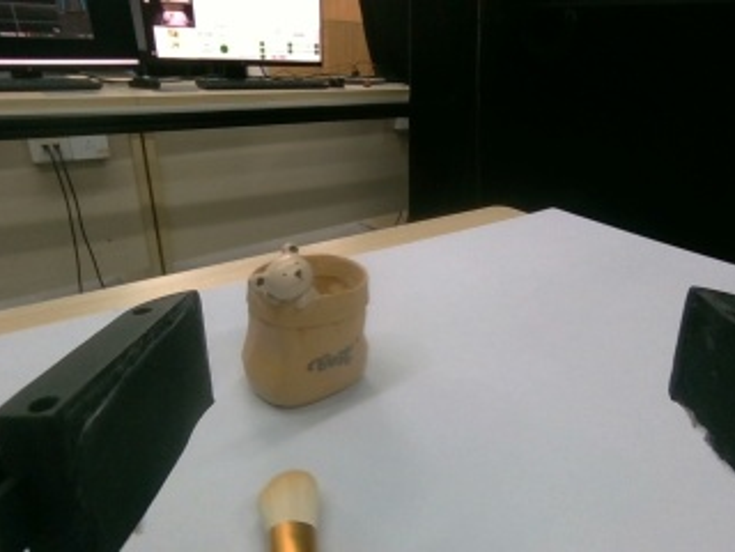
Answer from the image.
Say the depth of the surface at 428,468.

The surface at 428,468 sits 27.9 centimeters from the camera.

Say the depth of the surface at 368,86.

The surface at 368,86 sits 190.8 centimeters from the camera.

Say the depth of the surface at 474,72.

The surface at 474,72 sits 149.3 centimeters from the camera.

Say the depth of the surface at 584,180.

The surface at 584,180 sits 126.5 centimeters from the camera.

Say the depth of the surface at 189,125.

The surface at 189,125 sits 111.0 centimeters from the camera.

Say the depth of the surface at 646,279.

The surface at 646,279 sits 52.1 centimeters from the camera.

How distant is the surface at 584,180 from the surface at 474,72?

The actual distance between the surface at 474,72 and the surface at 584,180 is close to 49.5 centimeters.

